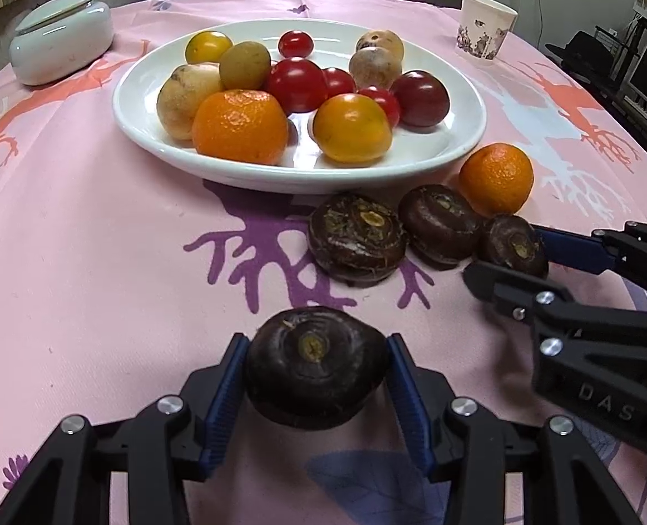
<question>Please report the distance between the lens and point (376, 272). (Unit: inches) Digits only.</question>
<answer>5.3</answer>
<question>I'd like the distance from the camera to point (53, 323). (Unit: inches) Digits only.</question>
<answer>4.6</answer>
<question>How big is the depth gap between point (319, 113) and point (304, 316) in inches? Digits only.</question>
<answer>1.8</answer>
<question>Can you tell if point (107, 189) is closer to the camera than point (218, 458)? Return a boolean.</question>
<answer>false</answer>
